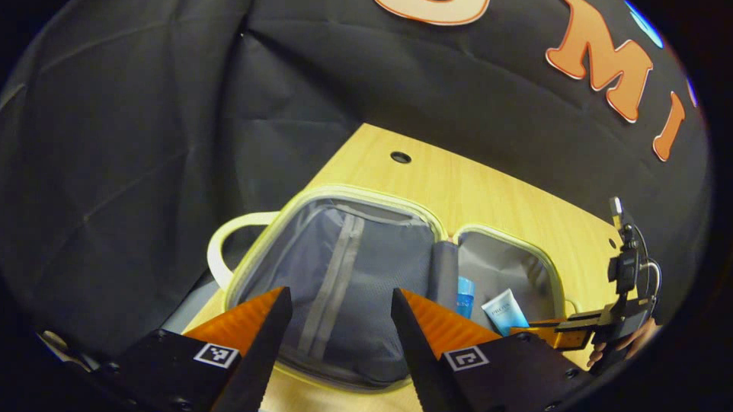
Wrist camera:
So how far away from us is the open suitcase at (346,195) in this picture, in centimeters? 38.9 cm
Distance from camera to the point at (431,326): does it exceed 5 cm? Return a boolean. true
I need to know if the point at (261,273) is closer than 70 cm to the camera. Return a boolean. true
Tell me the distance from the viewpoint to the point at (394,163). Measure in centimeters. 59.7 cm
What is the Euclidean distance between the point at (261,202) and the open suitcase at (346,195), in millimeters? 708 mm
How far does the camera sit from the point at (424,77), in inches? 21.7 in
